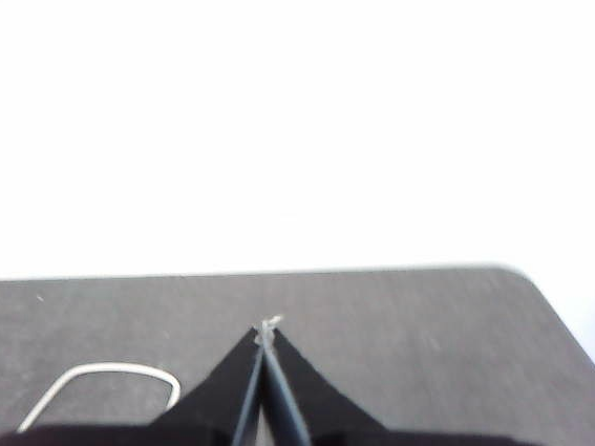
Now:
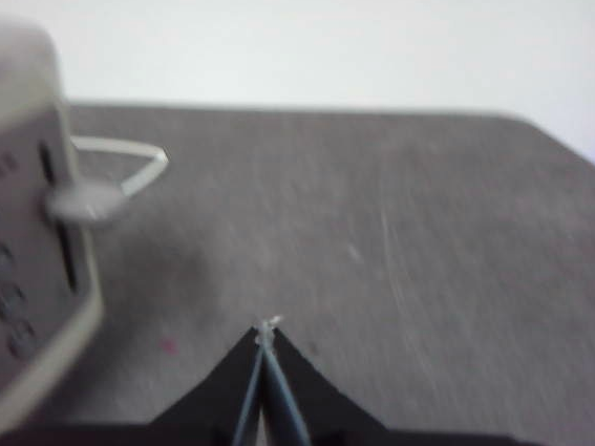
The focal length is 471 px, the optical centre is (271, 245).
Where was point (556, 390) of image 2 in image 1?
out of view
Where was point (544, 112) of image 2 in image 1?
[560, 270]
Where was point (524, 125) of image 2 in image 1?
[539, 298]
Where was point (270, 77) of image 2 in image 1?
[287, 251]
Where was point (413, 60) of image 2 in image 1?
[427, 233]
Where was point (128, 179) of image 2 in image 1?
hidden
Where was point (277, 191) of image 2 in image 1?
hidden
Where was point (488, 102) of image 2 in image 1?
[503, 264]
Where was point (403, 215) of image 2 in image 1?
out of view
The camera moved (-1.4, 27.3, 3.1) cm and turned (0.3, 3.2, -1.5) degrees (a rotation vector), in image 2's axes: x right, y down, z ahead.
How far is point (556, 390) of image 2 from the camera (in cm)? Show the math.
Match in image 1: out of view, so can't triangulate
Depth ≈ 27.8 cm
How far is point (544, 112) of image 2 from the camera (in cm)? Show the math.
Match in image 1: (560, 270)
Lens distortion: small
Without the rotation = (560, 270) rotated by (-0.3, -3.2, 1.5) degrees = (524, 279)
Parallax in y = 279 - 112 = 167 px
Pixels from centre = 279 - 245 = 34 px
Depth = (focal length · move down - pixels from centre · move ahead) / parallax = (471 · 27.3 - 34 · 3.1) / 167 = (12858.3 - 105.4) / 167 = 12752.9 / 167 = 76.4 cm
